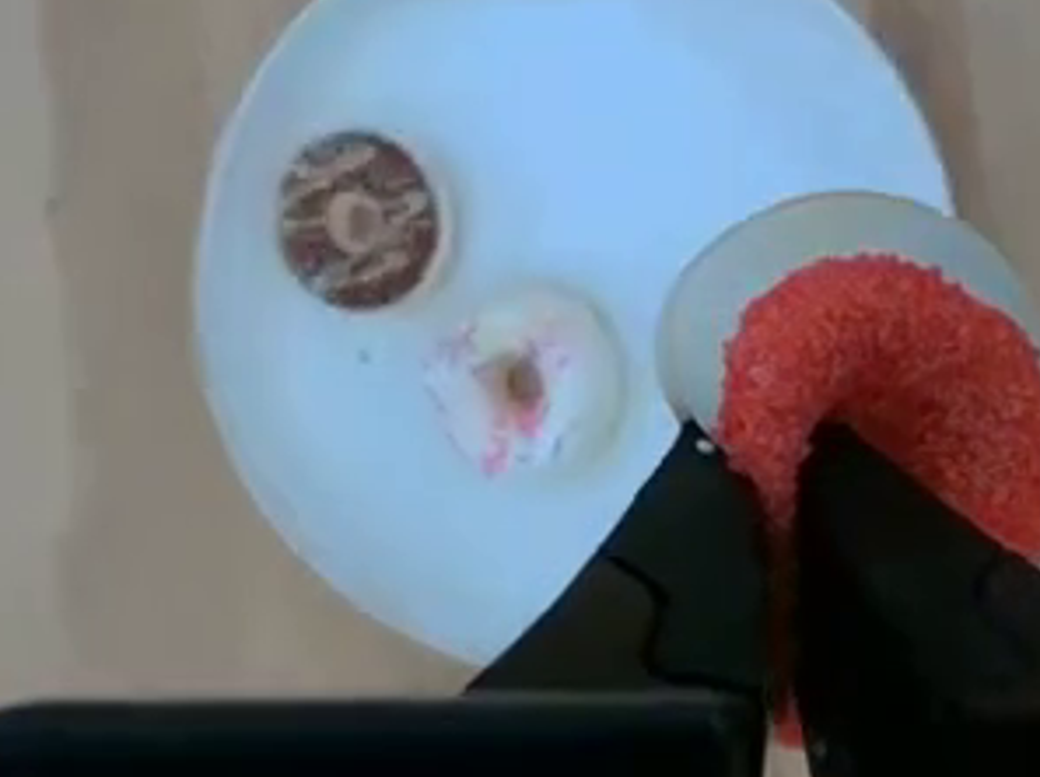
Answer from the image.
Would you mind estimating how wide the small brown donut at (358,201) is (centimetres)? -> 4.5 cm
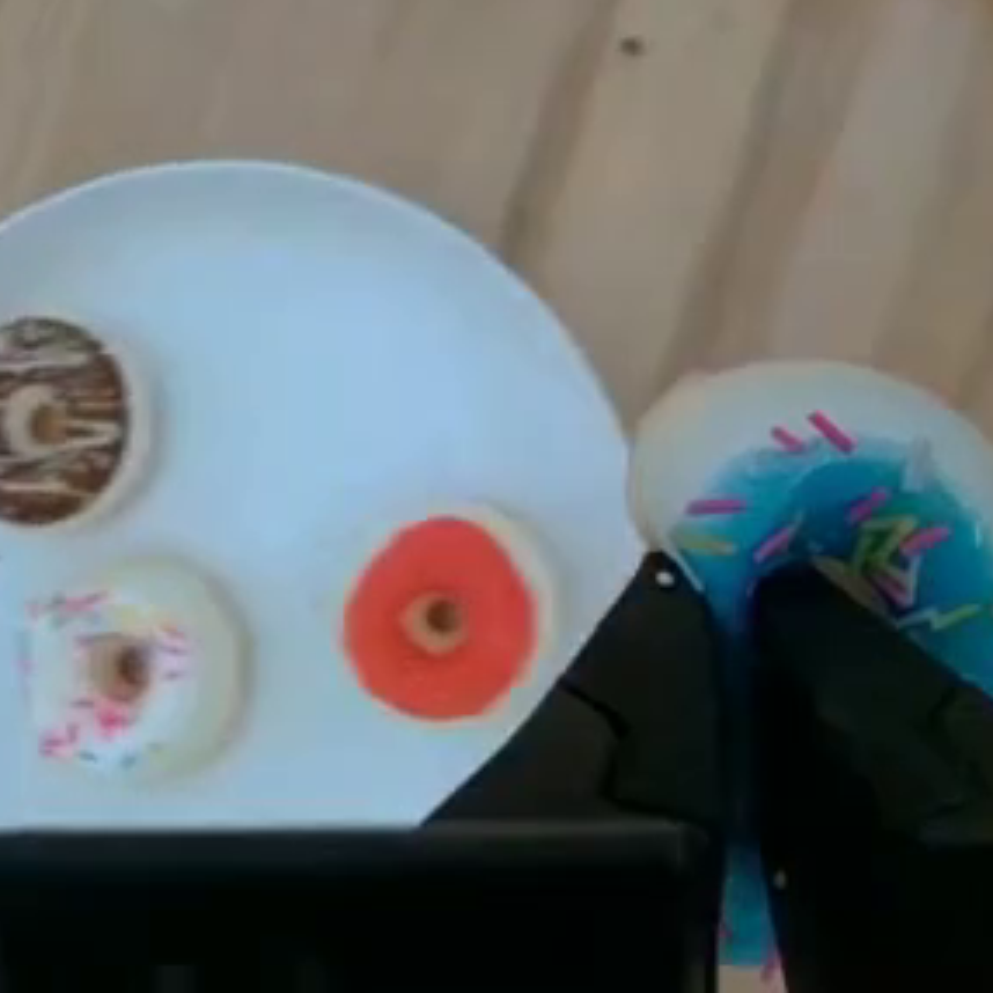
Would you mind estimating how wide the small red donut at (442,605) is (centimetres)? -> 4.3 cm
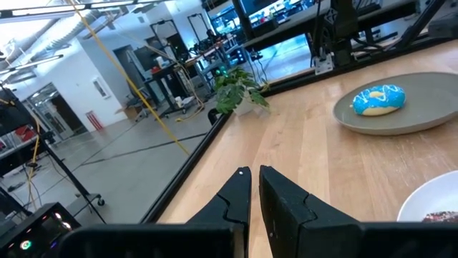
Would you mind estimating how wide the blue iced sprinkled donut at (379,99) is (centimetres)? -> 5.1 cm
